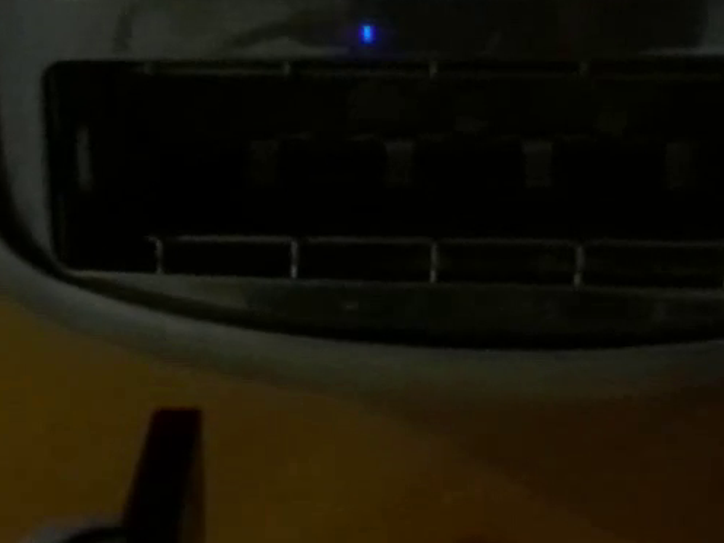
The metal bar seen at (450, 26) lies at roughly 18.2 centimeters from the camera.
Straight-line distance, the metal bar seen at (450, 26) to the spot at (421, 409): 21.6 centimeters.
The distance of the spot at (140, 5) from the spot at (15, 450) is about 26.0 centimeters.
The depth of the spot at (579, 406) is 37.2 centimeters.
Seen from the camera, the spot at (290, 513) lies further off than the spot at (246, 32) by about 20.6 centimeters.
